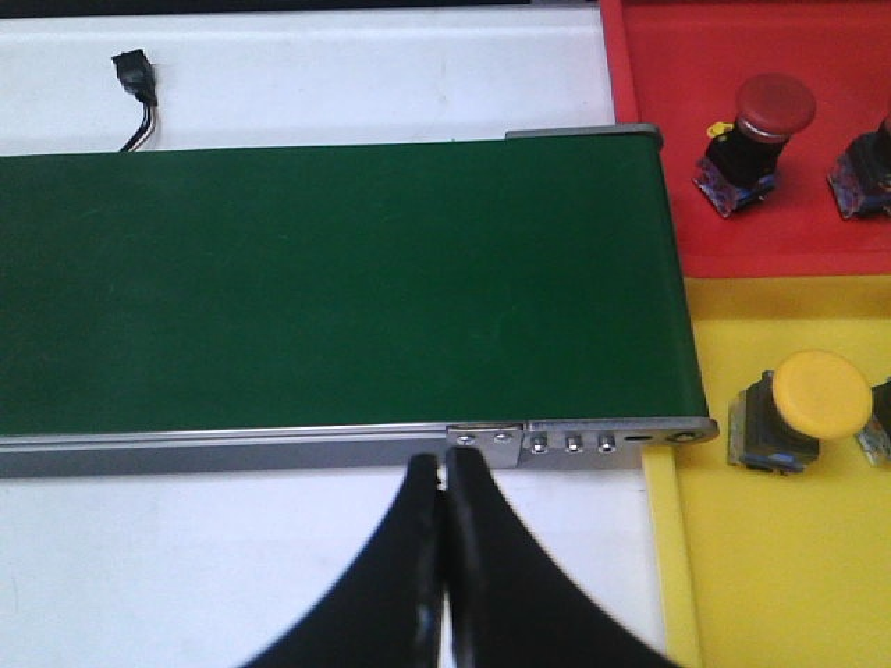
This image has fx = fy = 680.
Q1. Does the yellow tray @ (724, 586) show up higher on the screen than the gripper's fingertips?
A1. Nope.

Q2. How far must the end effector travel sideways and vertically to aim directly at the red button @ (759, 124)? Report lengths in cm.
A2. It needs 15.3 cm to the right and 4.0 cm up.

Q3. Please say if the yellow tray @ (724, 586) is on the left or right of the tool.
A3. Right for the yellow tray @ (724, 586).

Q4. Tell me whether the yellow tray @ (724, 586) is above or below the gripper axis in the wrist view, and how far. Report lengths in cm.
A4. Nudge it 15.7 cm down.

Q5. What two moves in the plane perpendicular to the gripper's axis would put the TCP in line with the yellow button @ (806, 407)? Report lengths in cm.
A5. Aligning the claw with the yellow button @ (806, 407) in the tool frame takes 14.3 cm to the right and 6.1 cm down.

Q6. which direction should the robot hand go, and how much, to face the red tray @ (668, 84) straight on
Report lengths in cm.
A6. Shift it 14.3 cm to the right and 5.6 cm up.

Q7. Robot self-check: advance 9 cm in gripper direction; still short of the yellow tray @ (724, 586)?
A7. Yep

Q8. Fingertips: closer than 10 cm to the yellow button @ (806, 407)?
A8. Nope

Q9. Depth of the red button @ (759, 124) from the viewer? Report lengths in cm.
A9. Depth: 34.2 cm.

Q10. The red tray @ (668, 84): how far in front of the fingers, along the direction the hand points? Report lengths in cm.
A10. Still 37.7 cm.

